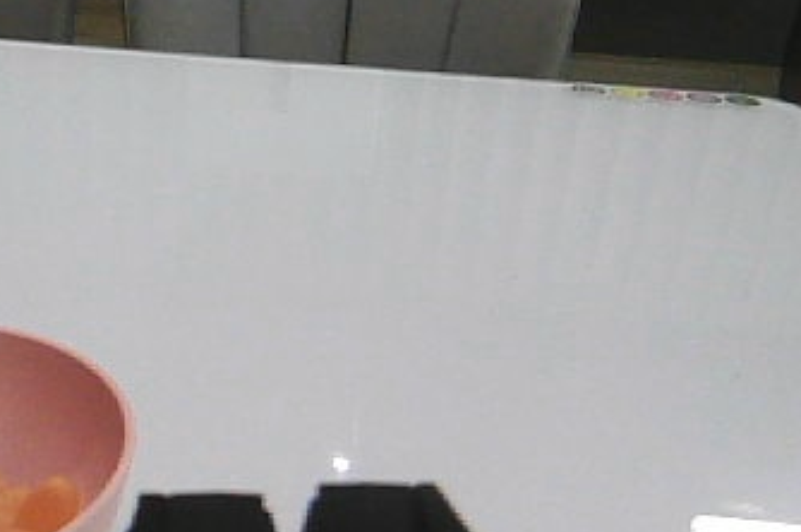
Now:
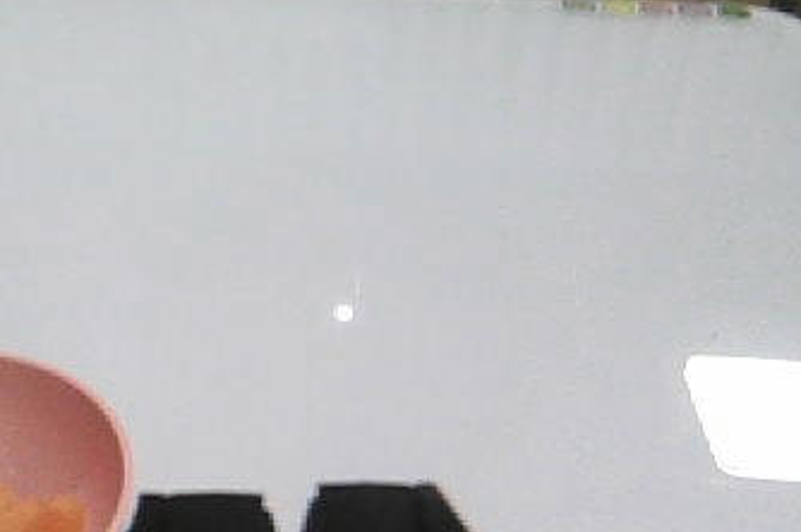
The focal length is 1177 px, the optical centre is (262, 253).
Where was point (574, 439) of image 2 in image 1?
[594, 463]
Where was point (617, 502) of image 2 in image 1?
[642, 522]
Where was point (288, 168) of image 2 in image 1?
[299, 212]
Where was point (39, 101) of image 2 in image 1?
[50, 145]
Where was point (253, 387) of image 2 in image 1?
[259, 401]
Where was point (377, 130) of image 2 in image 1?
[389, 184]
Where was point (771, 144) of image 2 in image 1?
[785, 212]
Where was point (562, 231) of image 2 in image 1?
[577, 277]
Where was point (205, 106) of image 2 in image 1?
[216, 156]
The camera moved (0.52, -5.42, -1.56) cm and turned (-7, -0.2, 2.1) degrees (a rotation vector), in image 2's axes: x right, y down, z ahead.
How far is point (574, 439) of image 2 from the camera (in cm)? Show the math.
In image 1: (594, 463)
Lens distortion: small
Corrected for the turn = (594, 463) rotated by (7, 0.2, -2.1) degrees = (599, 305)
Parallax in y = 305 - 439 = -134 px
Pixels from centre = 305 - 253 = 52 px
Depth = (focal length · move down - pixels from centre · move ahead) / parallax = (1177 · (-5.42) - 52 · (-1.56)) / (-134) = (-6379.34 - (-81.12)) / (-134) = -6298.22 / (-134) = 47.0 cm
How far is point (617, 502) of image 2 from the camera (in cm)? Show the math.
In image 1: (642, 522)
Lens distortion: small
Corrected for the turn = (642, 522) rotated by (7, 0.2, -2.1) degrees = (646, 361)
Parallax in y = 361 - 502 = -141 px
Pixels from centre = 361 - 253 = 108 px
Depth = (focal length · move down - pixels from centre · move ahead) / parallax = (1177 · (-5.42) - 108 · (-1.56)) / (-141) = (-6379.34 - (-168.48)) / (-141) = -6210.86 / (-141) = 44.0 cm
